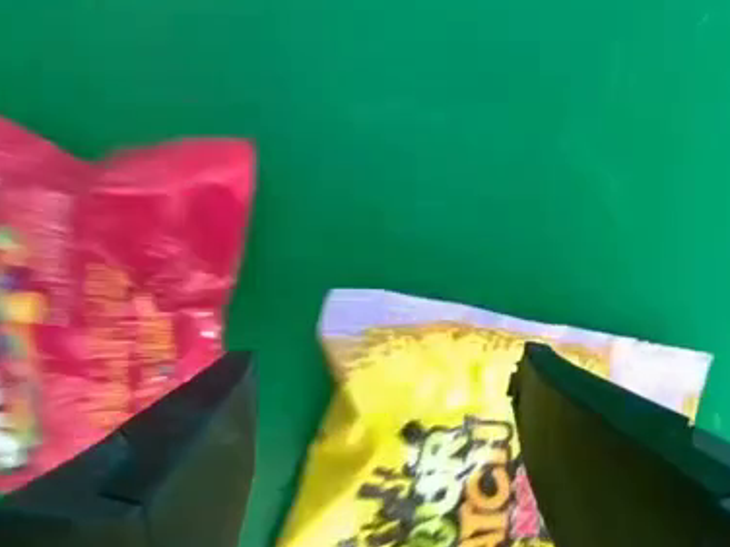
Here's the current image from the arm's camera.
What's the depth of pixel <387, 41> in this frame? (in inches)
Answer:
Estimated at 4.9 in.
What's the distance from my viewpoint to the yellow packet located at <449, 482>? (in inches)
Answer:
4.9 in or so.
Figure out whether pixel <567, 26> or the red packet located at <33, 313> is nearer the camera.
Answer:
the red packet located at <33, 313>
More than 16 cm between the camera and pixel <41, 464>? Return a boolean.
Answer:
false
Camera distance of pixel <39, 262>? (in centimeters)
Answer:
Approximately 10.6 cm.
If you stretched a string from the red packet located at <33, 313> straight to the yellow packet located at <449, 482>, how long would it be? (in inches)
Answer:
I'd say 3.3 in.
